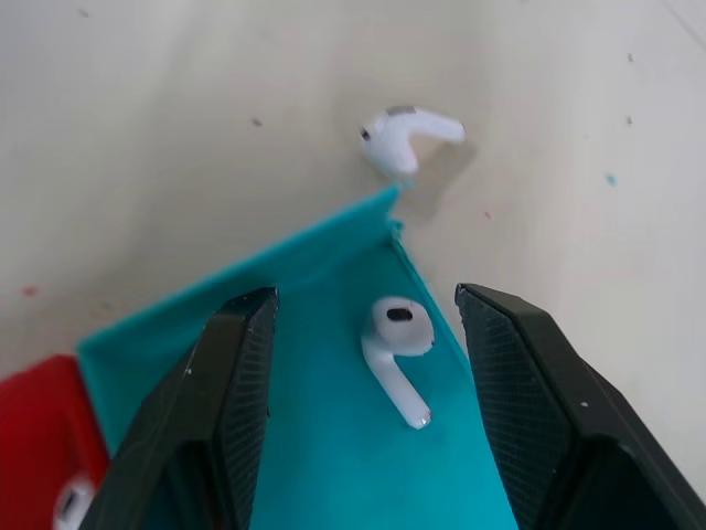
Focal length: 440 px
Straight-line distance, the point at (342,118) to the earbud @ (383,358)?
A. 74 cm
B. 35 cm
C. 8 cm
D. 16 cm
C. 8 cm
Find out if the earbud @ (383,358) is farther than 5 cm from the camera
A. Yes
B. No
A. Yes
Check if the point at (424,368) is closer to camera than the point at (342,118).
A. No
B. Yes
B. Yes
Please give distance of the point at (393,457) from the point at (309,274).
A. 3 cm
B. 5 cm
B. 5 cm
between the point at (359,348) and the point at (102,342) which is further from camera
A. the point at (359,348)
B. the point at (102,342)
A. the point at (359,348)
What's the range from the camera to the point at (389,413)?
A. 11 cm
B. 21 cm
A. 11 cm
